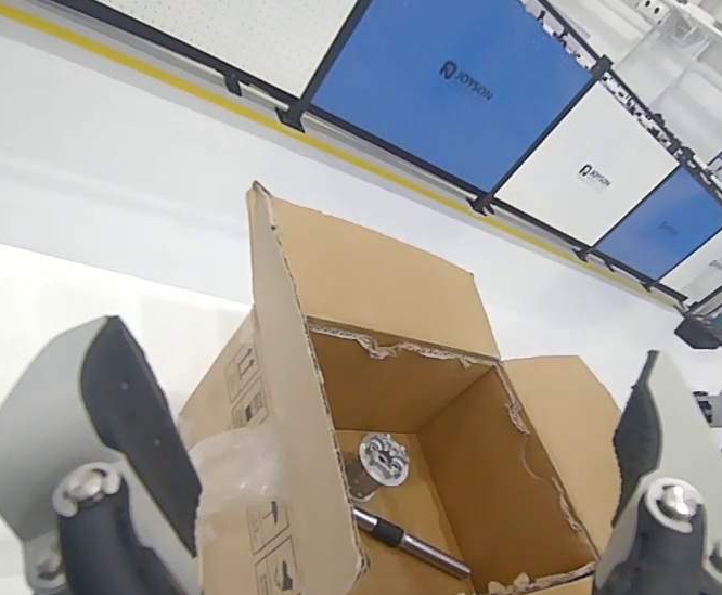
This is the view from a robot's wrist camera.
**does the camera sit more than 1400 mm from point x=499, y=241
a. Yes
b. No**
a

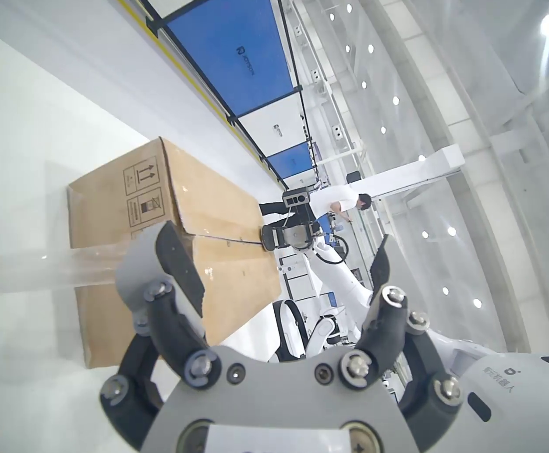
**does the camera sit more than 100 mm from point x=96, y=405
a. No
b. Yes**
b

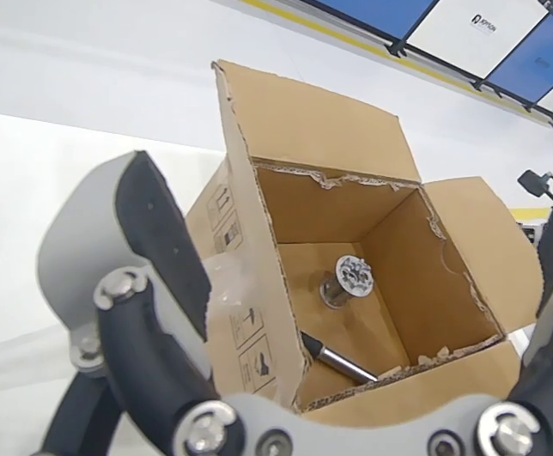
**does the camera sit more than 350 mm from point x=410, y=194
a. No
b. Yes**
b

